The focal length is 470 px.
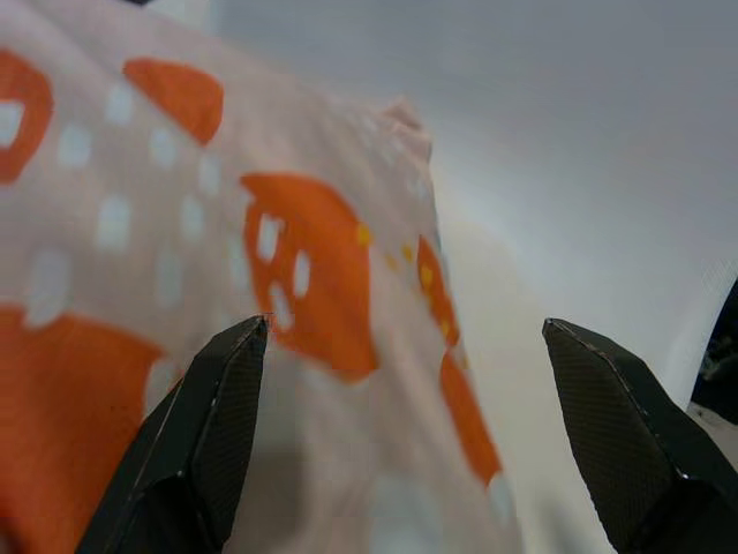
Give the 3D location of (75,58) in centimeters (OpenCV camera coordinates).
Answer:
(-7.9, -5.8, 12.7)

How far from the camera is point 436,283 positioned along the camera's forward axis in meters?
0.227

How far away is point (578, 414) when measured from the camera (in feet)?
0.320

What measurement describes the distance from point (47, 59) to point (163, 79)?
36 mm

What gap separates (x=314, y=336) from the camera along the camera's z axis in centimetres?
15.2

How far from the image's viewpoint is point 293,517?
11.7 cm

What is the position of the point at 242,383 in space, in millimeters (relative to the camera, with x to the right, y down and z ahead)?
(-24, 21, 91)

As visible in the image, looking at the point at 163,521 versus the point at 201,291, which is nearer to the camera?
the point at 163,521

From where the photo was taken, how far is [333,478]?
12.9 centimetres

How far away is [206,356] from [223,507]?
1.01 inches

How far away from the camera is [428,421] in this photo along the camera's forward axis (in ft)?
0.533

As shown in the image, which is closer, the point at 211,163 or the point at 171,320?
the point at 171,320

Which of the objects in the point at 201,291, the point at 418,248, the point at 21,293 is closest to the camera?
the point at 21,293

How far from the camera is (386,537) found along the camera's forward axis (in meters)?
0.128

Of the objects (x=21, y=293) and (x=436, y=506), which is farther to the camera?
(x=436, y=506)

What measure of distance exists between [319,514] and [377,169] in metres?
0.152

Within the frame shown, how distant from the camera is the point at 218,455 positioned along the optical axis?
7.8cm

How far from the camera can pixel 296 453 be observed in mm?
128

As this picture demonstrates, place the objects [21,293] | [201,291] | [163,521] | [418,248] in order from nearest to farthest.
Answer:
[163,521] < [21,293] < [201,291] < [418,248]

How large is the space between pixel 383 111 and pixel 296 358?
20.1 centimetres

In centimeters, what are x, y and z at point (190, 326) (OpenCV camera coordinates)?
(-4.5, 1.4, 12.1)

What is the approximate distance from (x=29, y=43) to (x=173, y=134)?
41 mm

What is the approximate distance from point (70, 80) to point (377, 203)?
0.121 m
